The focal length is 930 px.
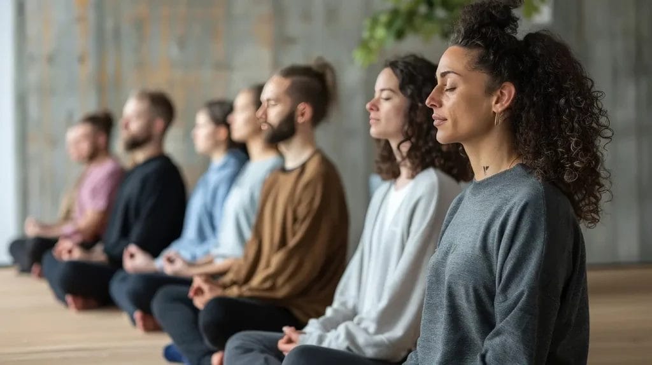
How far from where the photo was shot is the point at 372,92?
20.5ft

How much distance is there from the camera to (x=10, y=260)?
6.30 meters

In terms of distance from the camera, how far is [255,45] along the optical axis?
20.4 feet

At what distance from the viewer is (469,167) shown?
2.02 meters

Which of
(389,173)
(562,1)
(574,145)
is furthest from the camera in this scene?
(562,1)

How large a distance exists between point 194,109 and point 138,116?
6.27 ft

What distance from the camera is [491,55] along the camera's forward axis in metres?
1.62

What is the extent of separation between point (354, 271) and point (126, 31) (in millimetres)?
4253

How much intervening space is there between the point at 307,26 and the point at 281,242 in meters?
3.66

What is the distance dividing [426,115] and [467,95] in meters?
0.62

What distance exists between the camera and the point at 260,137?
344 cm

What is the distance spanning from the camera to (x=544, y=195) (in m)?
1.52

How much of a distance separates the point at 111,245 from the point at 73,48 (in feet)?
7.82

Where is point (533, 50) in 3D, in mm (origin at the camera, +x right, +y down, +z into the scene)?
(362, -230, 1616)

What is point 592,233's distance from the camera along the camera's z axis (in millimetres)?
6086

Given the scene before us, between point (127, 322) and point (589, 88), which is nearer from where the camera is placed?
point (589, 88)

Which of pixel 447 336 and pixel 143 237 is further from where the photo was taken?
pixel 143 237

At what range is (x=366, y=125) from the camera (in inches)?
243

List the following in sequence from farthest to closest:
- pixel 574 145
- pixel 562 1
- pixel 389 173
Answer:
pixel 562 1 > pixel 389 173 > pixel 574 145

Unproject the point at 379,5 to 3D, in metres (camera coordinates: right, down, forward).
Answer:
(0.36, -1.18, 6.18)

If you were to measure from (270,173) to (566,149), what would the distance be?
1542mm

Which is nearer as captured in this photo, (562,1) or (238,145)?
(238,145)

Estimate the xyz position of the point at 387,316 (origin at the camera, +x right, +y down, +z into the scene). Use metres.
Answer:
(0.14, 0.31, 2.14)
